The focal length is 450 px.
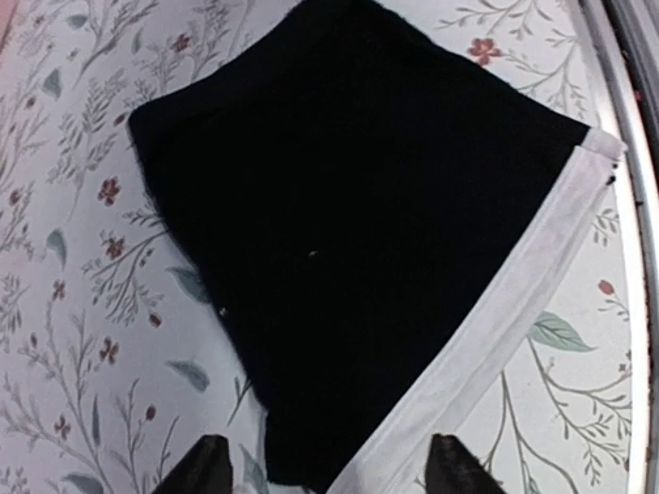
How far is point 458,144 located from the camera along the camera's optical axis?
0.190 m

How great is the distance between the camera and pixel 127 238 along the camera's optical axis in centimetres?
23.2

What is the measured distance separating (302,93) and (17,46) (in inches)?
11.52

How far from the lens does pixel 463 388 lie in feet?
0.565

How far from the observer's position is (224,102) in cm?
22.1

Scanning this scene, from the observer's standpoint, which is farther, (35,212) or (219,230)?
(35,212)

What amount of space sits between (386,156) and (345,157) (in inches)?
0.73

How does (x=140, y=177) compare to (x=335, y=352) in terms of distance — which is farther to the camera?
(x=140, y=177)

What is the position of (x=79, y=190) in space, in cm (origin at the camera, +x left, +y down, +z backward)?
(15.6, -3.4, -24.7)

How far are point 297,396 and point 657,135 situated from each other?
0.759ft

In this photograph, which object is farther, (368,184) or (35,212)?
(35,212)

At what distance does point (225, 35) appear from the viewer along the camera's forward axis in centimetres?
24.8

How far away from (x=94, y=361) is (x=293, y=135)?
0.541 ft

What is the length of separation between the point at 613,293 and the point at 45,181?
338 mm

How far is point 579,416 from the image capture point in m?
0.170

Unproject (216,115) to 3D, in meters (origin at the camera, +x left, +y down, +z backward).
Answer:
(0.058, -0.068, -0.218)

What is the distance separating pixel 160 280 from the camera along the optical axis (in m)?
0.223

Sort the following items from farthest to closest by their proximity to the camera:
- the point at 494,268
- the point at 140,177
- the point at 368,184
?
1. the point at 140,177
2. the point at 368,184
3. the point at 494,268

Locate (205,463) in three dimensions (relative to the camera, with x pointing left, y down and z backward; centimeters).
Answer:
(2.4, 4.3, -7.9)

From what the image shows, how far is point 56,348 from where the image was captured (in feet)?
0.749

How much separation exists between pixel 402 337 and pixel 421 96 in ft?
0.367

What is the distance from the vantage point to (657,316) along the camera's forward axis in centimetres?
18.6

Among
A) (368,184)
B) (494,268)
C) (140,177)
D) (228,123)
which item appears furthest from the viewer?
(140,177)
